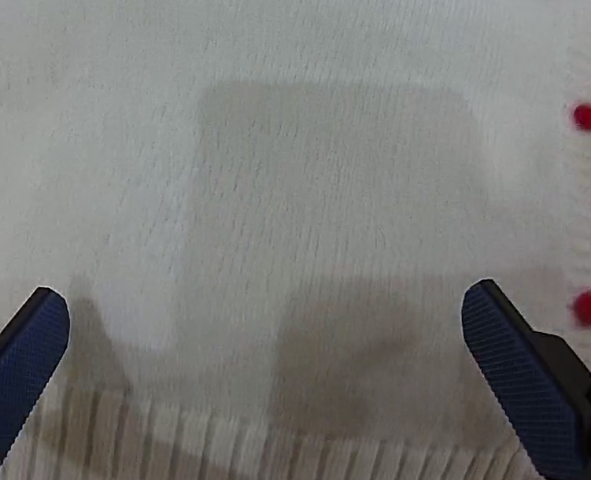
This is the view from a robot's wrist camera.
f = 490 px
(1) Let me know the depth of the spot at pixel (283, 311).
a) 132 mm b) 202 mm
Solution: a
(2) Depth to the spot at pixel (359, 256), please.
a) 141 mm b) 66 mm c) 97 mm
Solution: a
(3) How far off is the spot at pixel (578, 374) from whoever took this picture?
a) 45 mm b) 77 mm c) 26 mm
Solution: b
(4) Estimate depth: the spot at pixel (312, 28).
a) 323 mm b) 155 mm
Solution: b
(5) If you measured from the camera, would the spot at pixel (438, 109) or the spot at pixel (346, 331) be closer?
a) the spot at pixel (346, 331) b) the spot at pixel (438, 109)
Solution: a
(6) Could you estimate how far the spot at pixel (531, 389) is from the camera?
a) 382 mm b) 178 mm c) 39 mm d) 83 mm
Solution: d
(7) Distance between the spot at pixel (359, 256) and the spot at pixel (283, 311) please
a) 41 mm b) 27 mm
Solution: b
